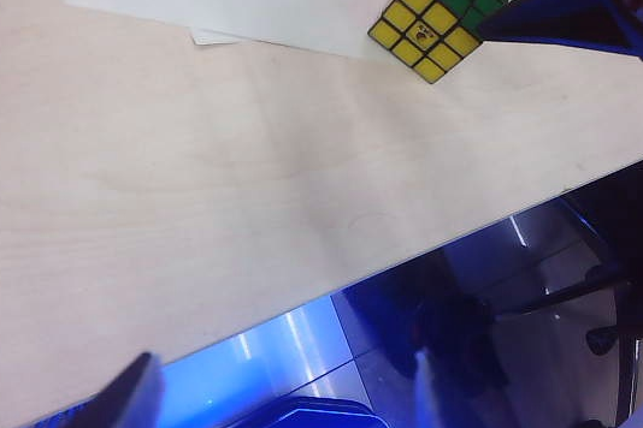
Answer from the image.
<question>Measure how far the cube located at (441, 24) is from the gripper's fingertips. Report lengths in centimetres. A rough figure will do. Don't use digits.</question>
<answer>twenty-seven centimetres</answer>
